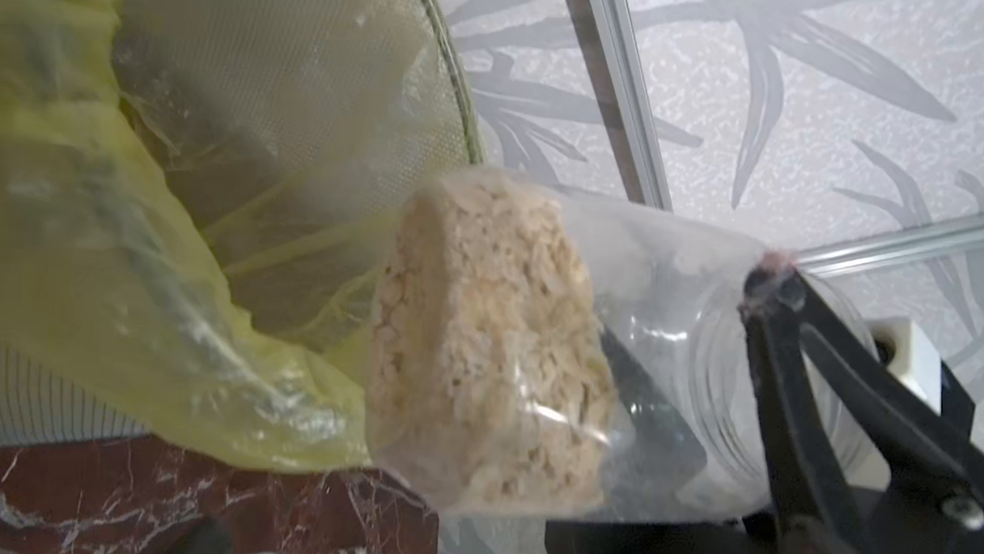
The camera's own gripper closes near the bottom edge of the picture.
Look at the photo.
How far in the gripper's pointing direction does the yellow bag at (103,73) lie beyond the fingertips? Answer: ~5.9 centimeters
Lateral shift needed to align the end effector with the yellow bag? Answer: Left by 9.0 centimeters
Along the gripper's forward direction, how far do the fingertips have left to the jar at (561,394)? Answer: ~1.3 centimeters
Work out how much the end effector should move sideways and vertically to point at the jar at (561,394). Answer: Right by 0.9 centimeters, up by 2.1 centimeters
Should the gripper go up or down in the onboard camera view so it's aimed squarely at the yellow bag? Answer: Up
